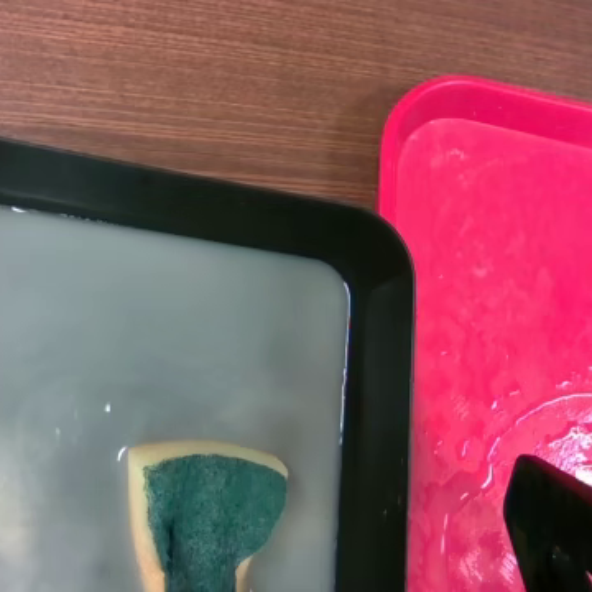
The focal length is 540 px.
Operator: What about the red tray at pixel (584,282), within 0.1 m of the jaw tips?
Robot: nope
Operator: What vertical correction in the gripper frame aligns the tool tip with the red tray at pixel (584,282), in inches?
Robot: down by 1.2 in
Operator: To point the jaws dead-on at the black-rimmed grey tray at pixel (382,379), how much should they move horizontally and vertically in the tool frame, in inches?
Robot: right by 2.1 in, then down by 1.6 in
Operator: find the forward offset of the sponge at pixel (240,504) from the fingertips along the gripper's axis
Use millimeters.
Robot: 52 mm
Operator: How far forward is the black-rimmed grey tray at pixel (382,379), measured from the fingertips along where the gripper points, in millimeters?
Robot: 92 mm
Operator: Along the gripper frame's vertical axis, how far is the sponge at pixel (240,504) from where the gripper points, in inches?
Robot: down by 2.4 in
